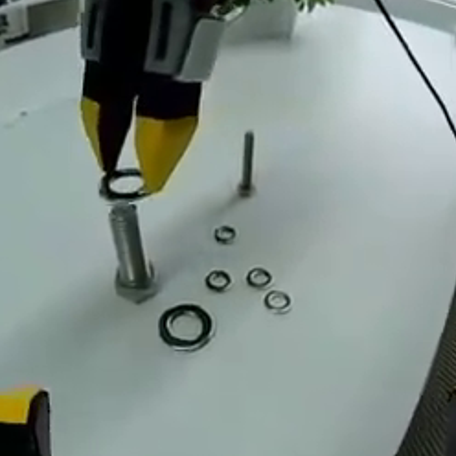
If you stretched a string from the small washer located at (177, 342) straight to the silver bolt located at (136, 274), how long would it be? ~5.3 cm
